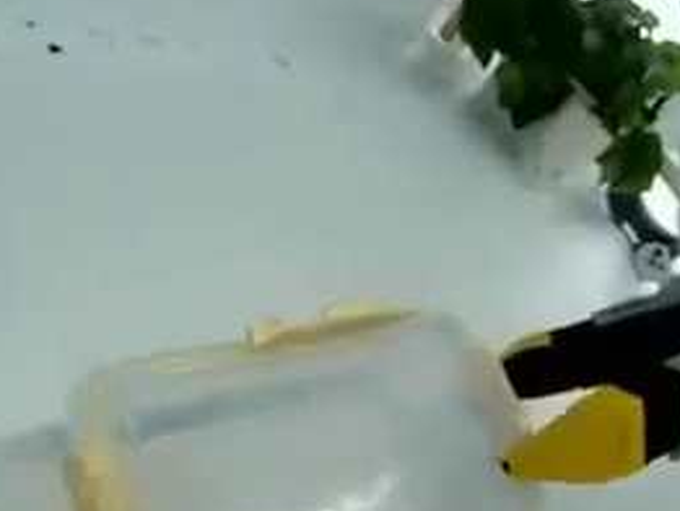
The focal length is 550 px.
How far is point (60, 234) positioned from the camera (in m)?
0.231

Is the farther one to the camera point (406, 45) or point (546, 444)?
point (406, 45)

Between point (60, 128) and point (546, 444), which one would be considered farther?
point (60, 128)

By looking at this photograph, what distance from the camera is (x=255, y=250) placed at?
0.981ft

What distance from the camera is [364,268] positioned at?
34.5 centimetres

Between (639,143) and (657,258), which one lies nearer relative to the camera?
(639,143)

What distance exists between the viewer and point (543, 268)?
51.8 cm

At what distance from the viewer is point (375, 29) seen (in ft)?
2.253

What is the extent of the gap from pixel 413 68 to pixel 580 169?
9.50 inches

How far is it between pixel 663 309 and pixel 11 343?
0.284 m

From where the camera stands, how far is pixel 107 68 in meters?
0.328

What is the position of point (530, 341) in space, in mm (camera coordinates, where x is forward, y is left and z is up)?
(245, -90, -38)

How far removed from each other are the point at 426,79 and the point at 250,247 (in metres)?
0.455

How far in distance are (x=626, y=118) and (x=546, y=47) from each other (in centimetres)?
13.0

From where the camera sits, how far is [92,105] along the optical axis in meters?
0.296

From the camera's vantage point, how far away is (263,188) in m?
0.336

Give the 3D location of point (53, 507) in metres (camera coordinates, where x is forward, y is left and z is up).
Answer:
(0.160, 0.097, -0.089)

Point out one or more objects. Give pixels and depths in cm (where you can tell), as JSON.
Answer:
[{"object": "yellow latch", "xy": [338, 322]}, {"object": "clear plastic container", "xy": [297, 486]}, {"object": "leafy green potted plant", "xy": [561, 58], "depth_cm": 57.4}]
